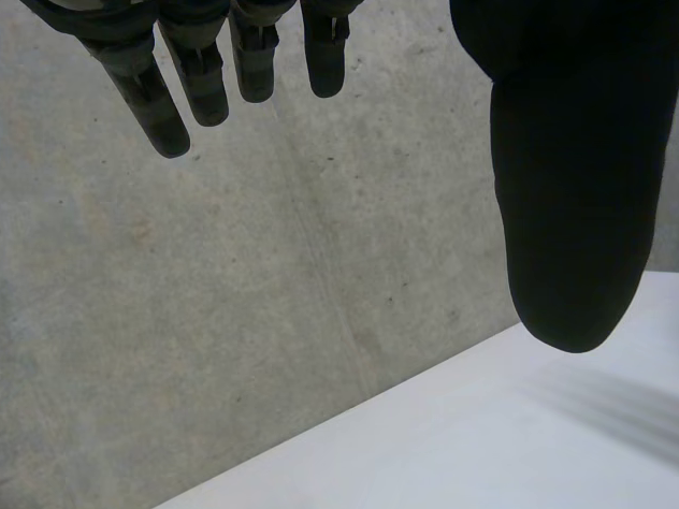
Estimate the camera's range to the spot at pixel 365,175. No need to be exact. About 74 centimetres.
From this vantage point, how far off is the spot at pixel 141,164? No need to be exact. About 63 centimetres.
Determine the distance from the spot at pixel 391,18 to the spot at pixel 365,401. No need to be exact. About 69 centimetres.
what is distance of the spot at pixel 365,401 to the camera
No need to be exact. About 75 centimetres.
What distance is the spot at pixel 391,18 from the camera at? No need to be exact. About 75 centimetres.
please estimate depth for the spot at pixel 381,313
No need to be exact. About 76 centimetres.
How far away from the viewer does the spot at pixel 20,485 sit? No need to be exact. About 59 centimetres.
